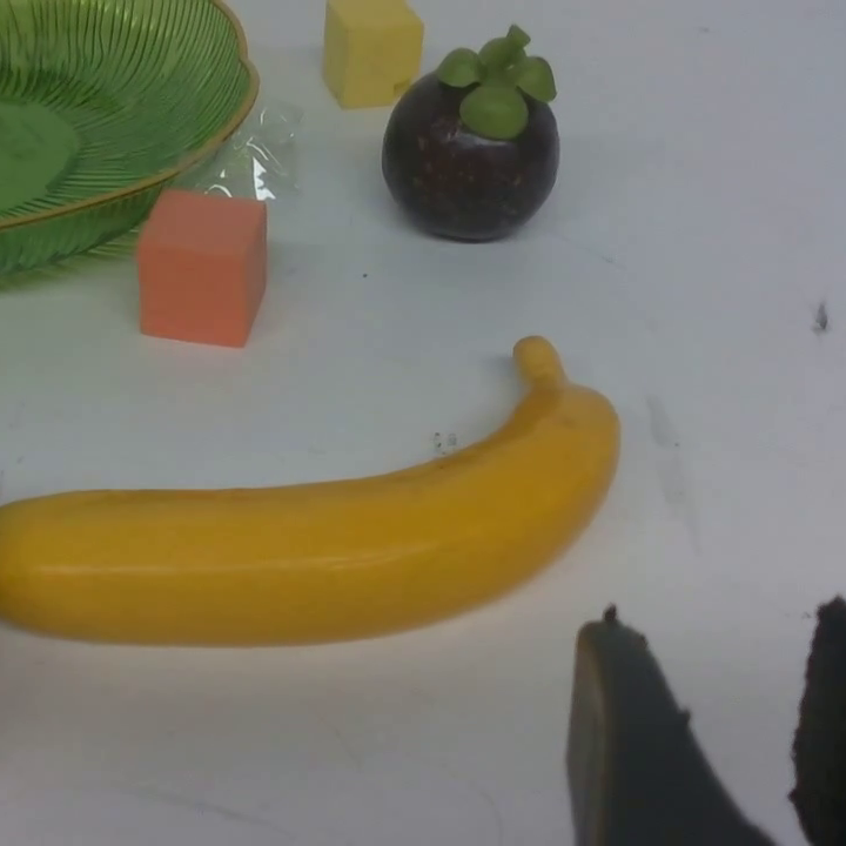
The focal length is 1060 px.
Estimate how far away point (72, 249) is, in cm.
36.9
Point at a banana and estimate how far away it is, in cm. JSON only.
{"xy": [290, 554], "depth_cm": 25.4}
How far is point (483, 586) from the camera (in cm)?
26.8
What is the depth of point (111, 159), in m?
0.438
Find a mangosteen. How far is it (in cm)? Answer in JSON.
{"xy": [469, 154], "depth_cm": 37.3}
